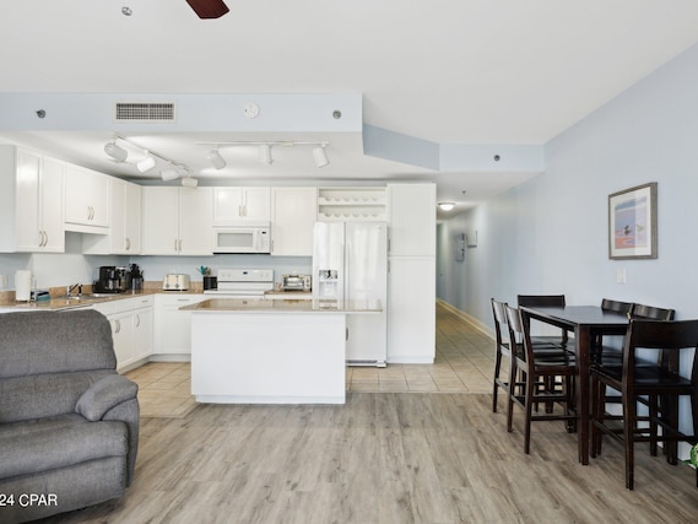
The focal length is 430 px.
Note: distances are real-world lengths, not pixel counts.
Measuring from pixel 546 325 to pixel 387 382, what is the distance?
1.96m

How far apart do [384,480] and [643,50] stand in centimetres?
308

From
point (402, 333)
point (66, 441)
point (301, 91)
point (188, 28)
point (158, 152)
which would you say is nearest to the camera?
point (66, 441)

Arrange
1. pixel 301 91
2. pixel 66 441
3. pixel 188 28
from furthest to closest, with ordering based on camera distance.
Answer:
1. pixel 301 91
2. pixel 188 28
3. pixel 66 441

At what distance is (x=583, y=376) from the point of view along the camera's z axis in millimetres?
2611

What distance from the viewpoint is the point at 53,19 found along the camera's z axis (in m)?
2.52

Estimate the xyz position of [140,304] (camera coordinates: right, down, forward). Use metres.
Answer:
(-2.36, 0.49, 4.94)

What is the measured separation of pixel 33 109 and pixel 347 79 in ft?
8.54

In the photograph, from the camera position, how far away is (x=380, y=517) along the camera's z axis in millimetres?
2064

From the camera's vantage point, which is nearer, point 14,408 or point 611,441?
point 14,408

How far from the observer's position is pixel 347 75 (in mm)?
3160

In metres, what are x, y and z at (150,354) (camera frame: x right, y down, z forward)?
(-2.35, 1.09, 5.15)

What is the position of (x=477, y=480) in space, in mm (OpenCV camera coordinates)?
(728, 1233, 2403)

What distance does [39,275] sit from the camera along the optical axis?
4.44 metres

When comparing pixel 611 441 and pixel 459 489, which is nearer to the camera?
pixel 459 489

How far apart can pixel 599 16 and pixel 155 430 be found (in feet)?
12.7

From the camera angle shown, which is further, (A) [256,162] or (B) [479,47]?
(A) [256,162]

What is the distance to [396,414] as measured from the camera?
3435mm

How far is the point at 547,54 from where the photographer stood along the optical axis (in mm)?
2774

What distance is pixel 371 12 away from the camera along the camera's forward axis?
237 cm

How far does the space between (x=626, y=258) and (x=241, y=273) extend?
13.6ft

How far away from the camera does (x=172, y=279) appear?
5.53m

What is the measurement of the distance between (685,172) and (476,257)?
529 cm
